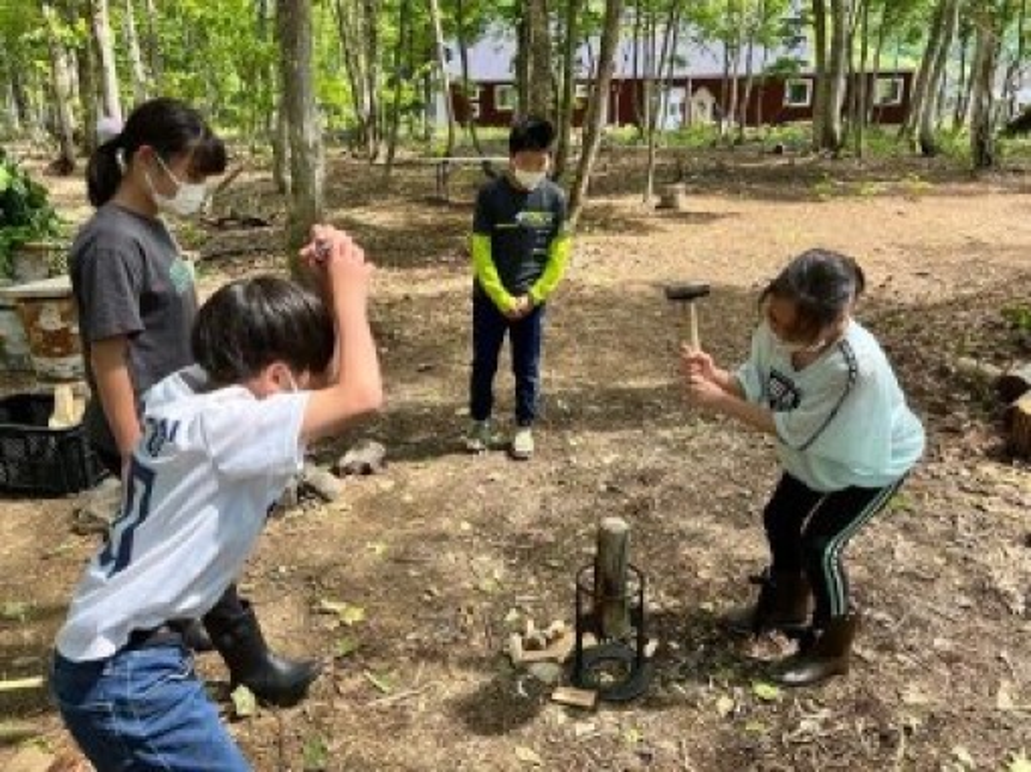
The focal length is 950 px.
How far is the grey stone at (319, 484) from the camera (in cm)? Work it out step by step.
Opposite edges: (303, 468), (341, 494)
True size ~ 25.1 cm
Size in the image = sqrt((341 - 303)**2 + (494 - 468)**2) = 46 px
Distance from the camera = focal length * true size / size in the image = 950 * 25.1 / 46 = 518.4 cm
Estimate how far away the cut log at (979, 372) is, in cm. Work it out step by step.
Opposite edges: (954, 362), (1001, 377)
True size ~ 32.2 cm
Size in the image = sqrt((1001 - 954)**2 + (377 - 362)**2) = 49 px
Distance from the camera = focal length * true size / size in the image = 950 * 32.2 / 49 = 624.3 cm
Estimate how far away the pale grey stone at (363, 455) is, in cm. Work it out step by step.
Opposite edges: (337, 459), (384, 459)
True size ~ 27.1 cm
Size in the image = 384 - 337 = 47 px
Distance from the camera = focal length * true size / size in the image = 950 * 27.1 / 47 = 547.8 cm
